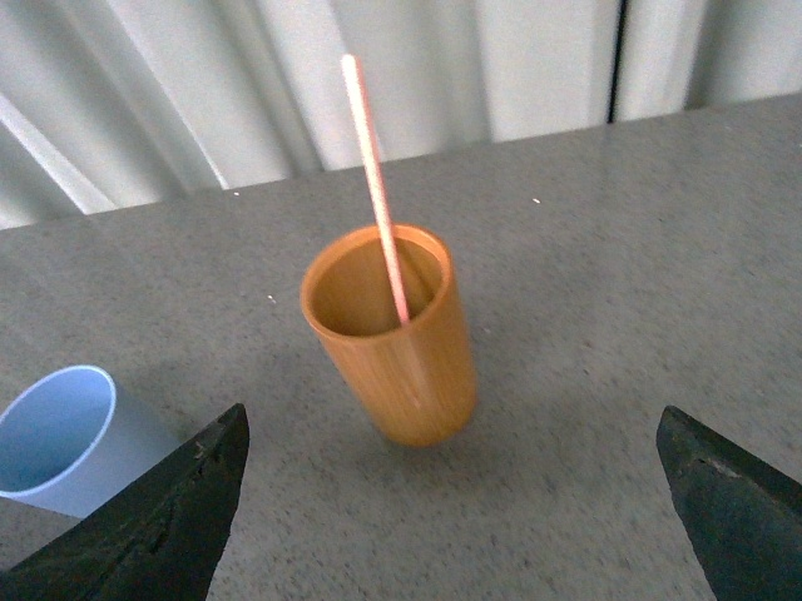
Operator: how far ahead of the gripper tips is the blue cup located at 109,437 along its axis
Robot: The blue cup located at 109,437 is 11.5 centimetres ahead.
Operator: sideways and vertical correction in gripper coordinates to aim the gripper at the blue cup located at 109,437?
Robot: Aligning the claw with the blue cup located at 109,437 in the gripper's own frame takes 16.3 centimetres left and 12.1 centimetres down.
